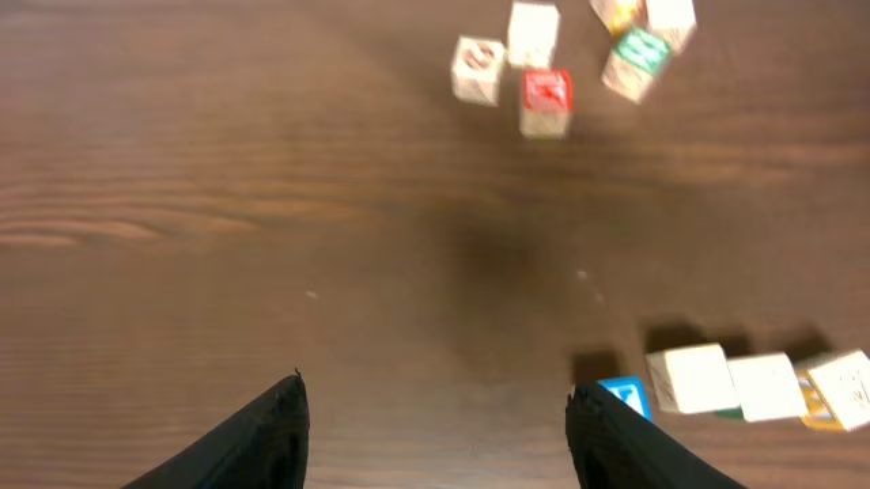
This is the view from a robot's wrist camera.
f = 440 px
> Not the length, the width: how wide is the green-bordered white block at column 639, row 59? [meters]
roughly 0.03 meters
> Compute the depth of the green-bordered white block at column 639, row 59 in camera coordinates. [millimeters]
roughly 290 millimeters
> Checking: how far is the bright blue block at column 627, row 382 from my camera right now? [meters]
roughly 0.23 meters
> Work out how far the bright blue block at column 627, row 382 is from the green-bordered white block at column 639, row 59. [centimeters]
roughly 21 centimeters
